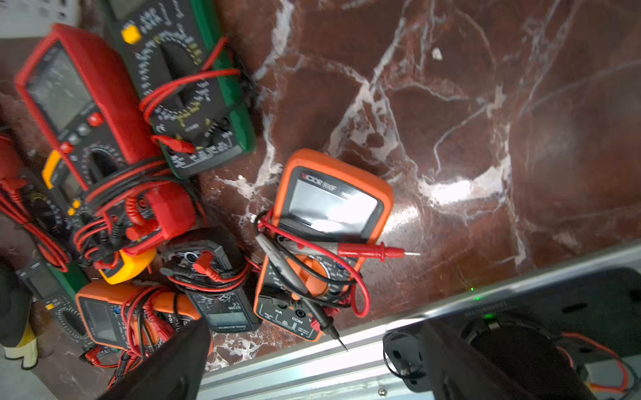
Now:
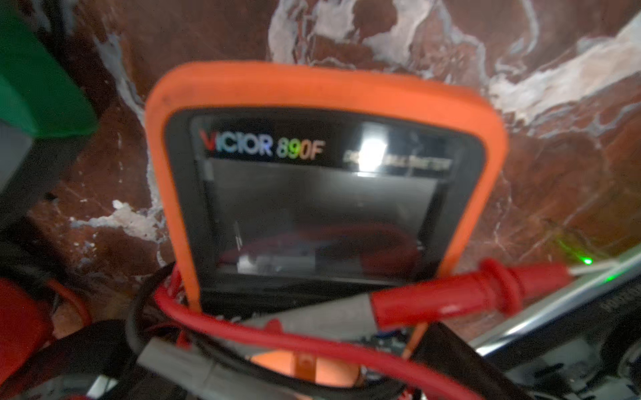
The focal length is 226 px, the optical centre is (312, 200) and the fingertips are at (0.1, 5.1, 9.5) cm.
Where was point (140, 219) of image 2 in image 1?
[247, 187]
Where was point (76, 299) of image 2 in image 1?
[203, 213]
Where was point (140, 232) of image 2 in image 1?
[244, 193]
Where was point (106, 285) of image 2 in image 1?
[215, 213]
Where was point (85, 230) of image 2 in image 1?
[220, 183]
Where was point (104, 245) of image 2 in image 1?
[224, 193]
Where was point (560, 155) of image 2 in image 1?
[448, 223]
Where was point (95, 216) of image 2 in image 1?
[228, 179]
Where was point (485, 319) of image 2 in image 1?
[403, 303]
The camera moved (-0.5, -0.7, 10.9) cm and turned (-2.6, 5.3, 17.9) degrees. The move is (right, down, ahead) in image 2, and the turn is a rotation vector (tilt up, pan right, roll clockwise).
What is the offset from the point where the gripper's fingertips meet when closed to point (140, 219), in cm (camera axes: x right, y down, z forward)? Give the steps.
In image 1: (247, 187)
Lens distortion: small
Corrected for the turn = (247, 187) rotated by (2.6, -5.3, -17.9) degrees = (221, 201)
Shift in x = 221 − 140 = 81 px
Pixels from centre = 221 − 312 = -91 px
Depth = (focal length × move right − pixels from centre × move ahead) / shift = (226 × (-0.5) − (-91) × 10.9) / 81 = (-113 − (-991.9)) / 81 = 878.9 / 81 = 10.9 cm
Right of the camera = (x − centre x) × depth / focal length = (140 − 312) × 10.9 / 226 = -8.3 cm
Down from the camera = (y − centre y) × depth / focal length = (219 − 200) × 10.9 / 226 = 0.9 cm
From the fingertips = (right, down, depth) − fingertips = (-8.3, 0.9, 10.9) − (0.1, 5.1, 9.5) = (-8.4, -4.2, 1.4) cm
Between the fingers? no
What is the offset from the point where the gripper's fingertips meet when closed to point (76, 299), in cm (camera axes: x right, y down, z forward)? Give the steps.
In image 1: (203, 213)
Lens distortion: small
Corrected for the turn = (203, 213) rotated by (2.6, -5.3, -17.9) degrees = (185, 241)
Shift in x = 185 − 76 = 109 px
Pixels from centre = 185 − 312 = -127 px
Depth = (focal length × move right − pixels from centre × move ahead) / shift = (226 × (-0.5) − (-127) × 10.9) / 109 = (-113 − (-1384.3)) / 109 = 1271.3 / 109 = 11.7 cm
Right of the camera ≈ -12.3 cm
Down from the camera ≈ 4.8 cm
From the fingertips = (right, down, depth) − fingertips = (-12.3, 4.8, 11.7) − (0.1, 5.1, 9.5) = (-12.4, -0.3, 2.2) cm
Between the fingers? no
